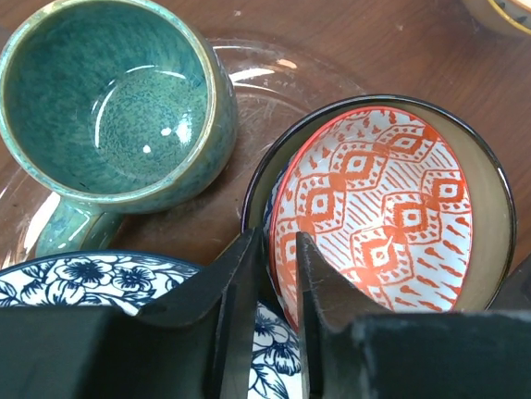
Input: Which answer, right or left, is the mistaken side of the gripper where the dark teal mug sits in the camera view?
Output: right
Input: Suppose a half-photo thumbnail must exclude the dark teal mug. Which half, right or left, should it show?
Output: right
